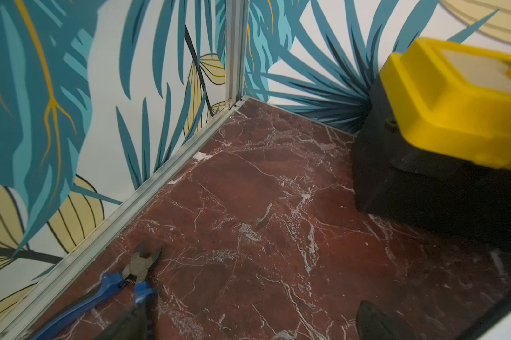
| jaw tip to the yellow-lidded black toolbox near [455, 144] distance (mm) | 236 |
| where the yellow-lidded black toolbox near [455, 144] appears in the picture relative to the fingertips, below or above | above |
